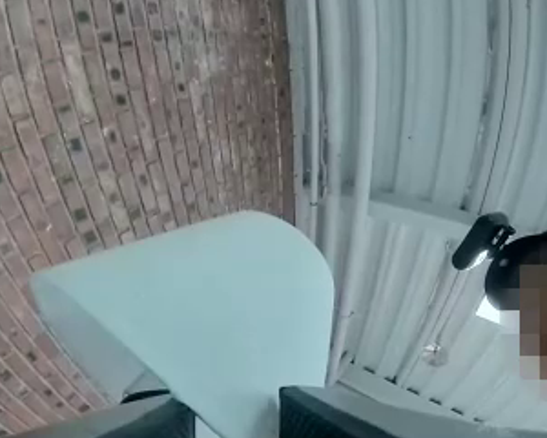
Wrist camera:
(1) Who's farther from the camera here, the point at x=453, y=393 or the point at x=17, y=398?
Solution: The point at x=453, y=393.
(2) Who's farther from the camera here, the point at x=360, y=221 or the point at x=350, y=342?
Solution: The point at x=350, y=342.
(3) Who's farther from the camera here, the point at x=10, y=141 or the point at x=247, y=198?
Solution: The point at x=247, y=198.
(4) What's the distance from my viewpoint to the point at x=429, y=135 (m)?
Solution: 1.62 meters.
(5) What's the spatial distance between the point at x=350, y=342 and the point at x=453, y=393 (m)?
Solution: 1.15 meters.
(6) I need the actual distance from the point at x=247, y=198 to the point at x=10, y=141, not the on-screen one. In m, please.
Solution: 1.07 meters.
(7) If you measured straight from the point at x=360, y=221 to the point at x=429, y=135 with a ruler, what would you get (m)?
Solution: 0.70 meters.
